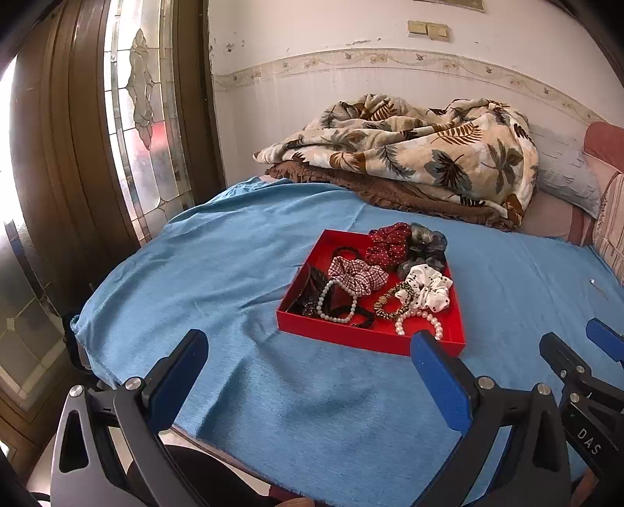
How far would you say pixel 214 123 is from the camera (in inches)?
39.55

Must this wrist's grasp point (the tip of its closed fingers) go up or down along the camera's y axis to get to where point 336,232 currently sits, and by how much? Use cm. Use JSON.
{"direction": "up", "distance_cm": 9.1}

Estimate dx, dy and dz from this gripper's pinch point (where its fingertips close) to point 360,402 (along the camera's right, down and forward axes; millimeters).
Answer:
(53, 111, 83)

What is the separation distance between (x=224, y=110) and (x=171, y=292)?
1088 millimetres

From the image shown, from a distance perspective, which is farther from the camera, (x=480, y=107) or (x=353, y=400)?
(x=480, y=107)

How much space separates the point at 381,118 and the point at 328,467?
0.972m

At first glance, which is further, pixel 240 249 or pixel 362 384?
pixel 240 249

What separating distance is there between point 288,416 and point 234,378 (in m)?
0.072

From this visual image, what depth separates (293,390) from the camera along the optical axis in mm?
221

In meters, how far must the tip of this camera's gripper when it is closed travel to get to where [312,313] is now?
0.173

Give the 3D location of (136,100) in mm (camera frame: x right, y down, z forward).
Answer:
(-695, -647, 601)

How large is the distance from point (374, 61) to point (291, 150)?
1.773 feet

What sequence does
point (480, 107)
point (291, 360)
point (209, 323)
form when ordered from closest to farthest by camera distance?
1. point (291, 360)
2. point (209, 323)
3. point (480, 107)

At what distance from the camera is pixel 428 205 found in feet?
2.008

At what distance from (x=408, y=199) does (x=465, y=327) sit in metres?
0.442

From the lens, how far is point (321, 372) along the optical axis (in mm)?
248

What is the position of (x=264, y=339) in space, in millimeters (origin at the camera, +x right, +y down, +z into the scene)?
(-58, 98, 288)

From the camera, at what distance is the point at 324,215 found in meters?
0.613

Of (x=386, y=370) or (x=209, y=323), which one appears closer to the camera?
(x=386, y=370)

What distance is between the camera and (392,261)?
1.231 feet

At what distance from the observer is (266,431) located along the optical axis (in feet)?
0.638

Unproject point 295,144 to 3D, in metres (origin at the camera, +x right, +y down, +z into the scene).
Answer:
(-0.055, -0.423, 0.790)

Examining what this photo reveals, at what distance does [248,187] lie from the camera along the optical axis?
0.796 m

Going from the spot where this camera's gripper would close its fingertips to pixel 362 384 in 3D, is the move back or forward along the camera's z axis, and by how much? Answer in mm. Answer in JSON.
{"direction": "forward", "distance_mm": 102}

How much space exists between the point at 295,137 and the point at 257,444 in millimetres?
940

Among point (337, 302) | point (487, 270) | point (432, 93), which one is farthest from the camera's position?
point (432, 93)

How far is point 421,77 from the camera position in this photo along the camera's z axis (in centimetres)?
66.3
